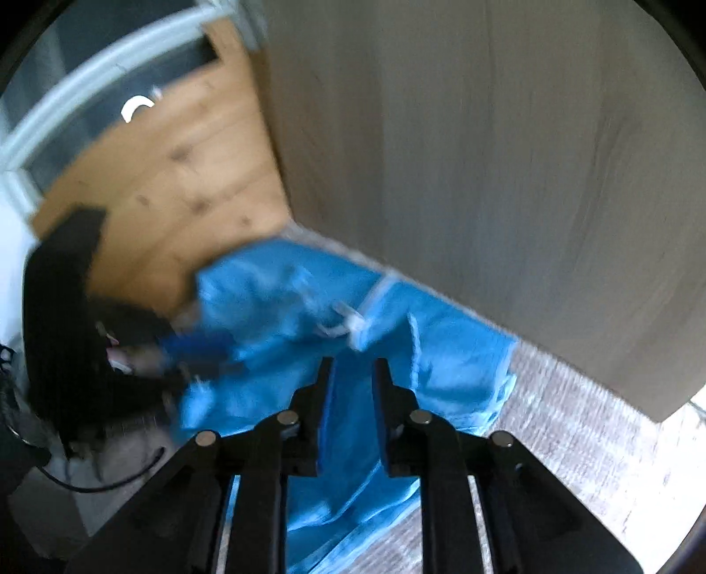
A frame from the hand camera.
Input: How far does the point at (x=542, y=402) sit from the point at (x=381, y=172), in inches?
Output: 11
Input: How far away from the viewer does the point at (x=444, y=110) sit, in inches?
Output: 7
Input: Has the point at (x=316, y=330) got more than 20 inches of space between it and the camera? (Y/N)
Output: N
Input: depth of the point at (x=381, y=172)
(in inches)
Output: 10
Input: closer one? the point at (x=377, y=141) / the point at (x=223, y=123)
Output: point at (x=377, y=141)
Input: In this picture, how far from the camera is the point at (x=542, y=402), in inches?
Output: 7
Input: Need depth of the point at (x=514, y=114) from the camera. (in inches)
Output: 5
